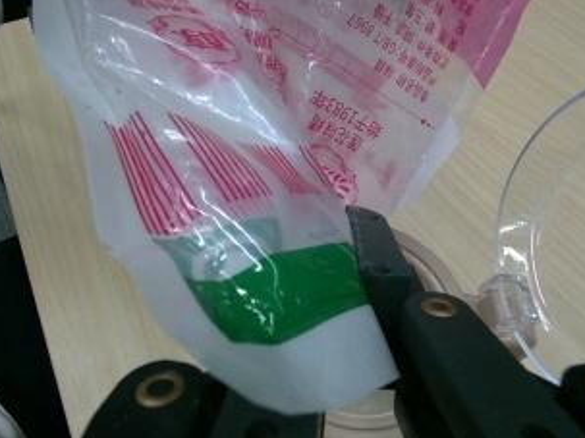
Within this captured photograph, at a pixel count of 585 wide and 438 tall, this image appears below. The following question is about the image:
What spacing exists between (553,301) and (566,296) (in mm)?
10

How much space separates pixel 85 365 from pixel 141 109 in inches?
7.83

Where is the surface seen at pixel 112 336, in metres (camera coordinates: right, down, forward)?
(-0.099, 0.065, 0.234)

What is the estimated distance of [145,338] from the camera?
23.4cm

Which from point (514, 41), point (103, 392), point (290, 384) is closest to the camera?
point (290, 384)

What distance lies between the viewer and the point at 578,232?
0.269 meters

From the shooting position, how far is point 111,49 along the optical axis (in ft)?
0.248

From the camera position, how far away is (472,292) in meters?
0.246

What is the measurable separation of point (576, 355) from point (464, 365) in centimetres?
21.8

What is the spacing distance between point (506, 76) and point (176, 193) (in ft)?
1.222

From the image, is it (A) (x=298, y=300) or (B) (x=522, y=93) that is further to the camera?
(B) (x=522, y=93)

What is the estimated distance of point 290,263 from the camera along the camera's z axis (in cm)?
6.9

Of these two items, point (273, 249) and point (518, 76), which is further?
point (518, 76)

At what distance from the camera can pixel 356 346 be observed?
0.068 meters

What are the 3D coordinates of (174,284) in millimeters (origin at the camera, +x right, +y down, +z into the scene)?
(-19, 10, 67)

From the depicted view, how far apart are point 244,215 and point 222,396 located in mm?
28

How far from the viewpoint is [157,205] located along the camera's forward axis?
0.069 m

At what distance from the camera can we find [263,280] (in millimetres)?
66

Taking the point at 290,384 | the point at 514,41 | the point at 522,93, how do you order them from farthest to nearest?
the point at 514,41 > the point at 522,93 > the point at 290,384

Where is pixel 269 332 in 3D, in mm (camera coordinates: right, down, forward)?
(-3, 17, 63)

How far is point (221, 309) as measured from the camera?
0.211ft
